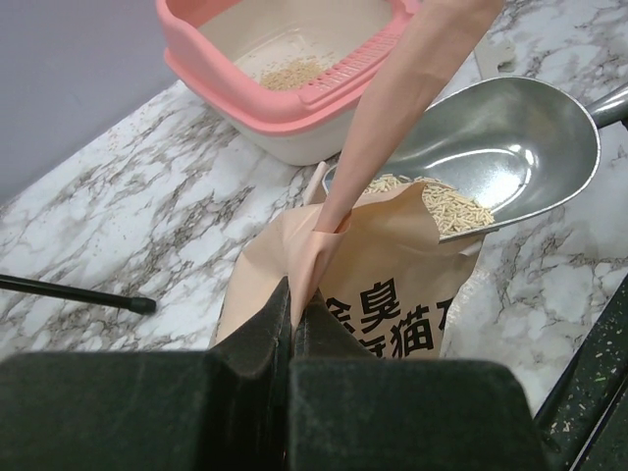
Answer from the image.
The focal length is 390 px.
**Question:** please estimate depth for the orange-tan printed bag located at x=392, y=295
Report lengths in centimetres. Use a full sentence.
**Answer:** The estimated depth of the orange-tan printed bag located at x=392, y=295 from the camera is 17.0 cm.

**Question:** which one closer to camera, the scoop bowl located at x=500, y=147 or the point at x=220, y=220? Use a full sentence.
**Answer:** Looking at the scoop bowl located at x=500, y=147 and the point at x=220, y=220, what sits nearer the lens is the scoop bowl located at x=500, y=147.

**Question:** distance from camera to the point at x=592, y=59, in centimetres? Use a full sentence.
**Answer:** The point at x=592, y=59 lies at roughly 48.7 cm from the camera.

**Question:** How far does the orange-tan printed bag located at x=392, y=295 sit from the scoop bowl located at x=500, y=147, in centimetres? Use a full sentence.
**Answer:** Going straight from the scoop bowl located at x=500, y=147 to the orange-tan printed bag located at x=392, y=295 covers 11.7 cm.

**Question:** The point at x=527, y=170 is how far from the camera, in centimetres? Use a full sentence.
**Answer:** The z-distance from the camera to the point at x=527, y=170 is 21.4 cm.

